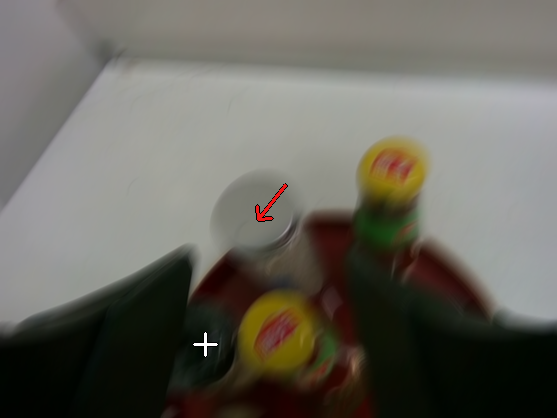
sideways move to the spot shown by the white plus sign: Left 4.5 centimetres
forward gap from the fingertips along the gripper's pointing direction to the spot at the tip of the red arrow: 5.7 centimetres
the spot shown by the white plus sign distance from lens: 23.0 centimetres
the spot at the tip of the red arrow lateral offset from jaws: Left 0.9 centimetres
